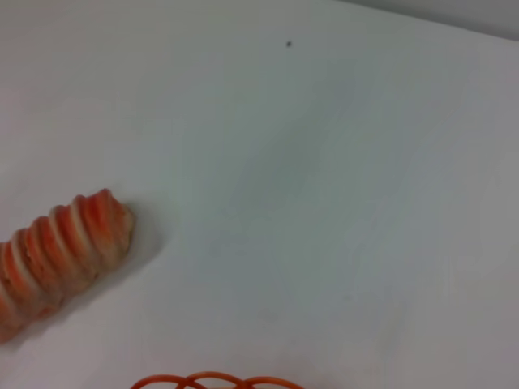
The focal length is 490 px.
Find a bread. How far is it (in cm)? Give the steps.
Location: (53, 258)
Opposite edges: (32, 224), (76, 293)
Size in pixels = sqrt((76 - 32)**2 + (293 - 224)**2) = 82 px
Physical size ~ 5.5 cm
Distance from the camera = focal length * physical size / size in pixels = 490 * 5.5 / 82 = 32.9 cm
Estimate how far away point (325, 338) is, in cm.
28.3
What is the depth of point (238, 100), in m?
0.397
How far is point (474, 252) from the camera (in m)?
0.284
